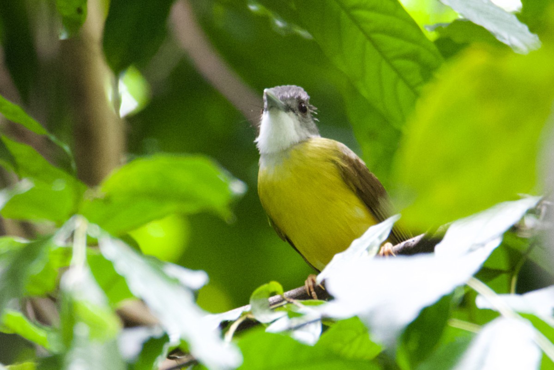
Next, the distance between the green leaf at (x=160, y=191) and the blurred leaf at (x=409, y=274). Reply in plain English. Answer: Somewhere around 13 centimetres.
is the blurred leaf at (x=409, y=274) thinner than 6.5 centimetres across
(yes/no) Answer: yes
